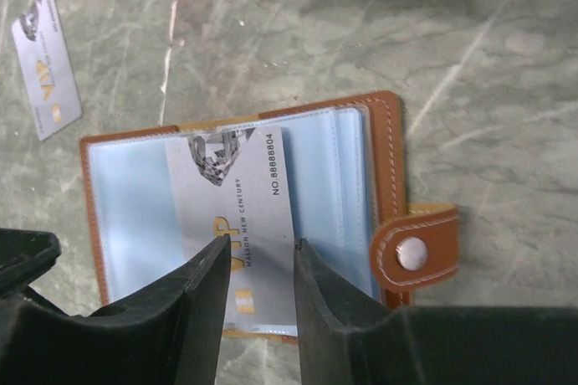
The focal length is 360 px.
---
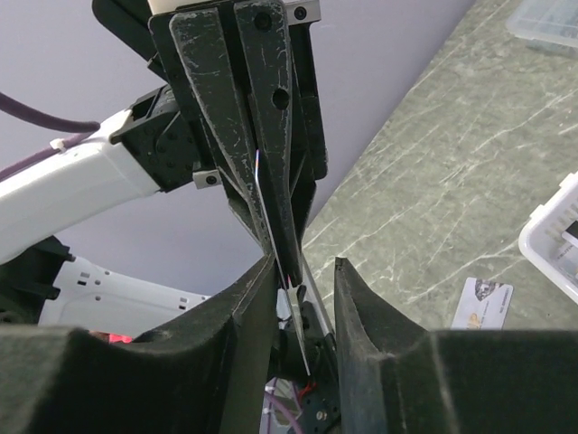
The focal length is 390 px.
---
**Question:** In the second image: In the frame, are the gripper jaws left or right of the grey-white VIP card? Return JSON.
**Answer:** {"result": "left"}

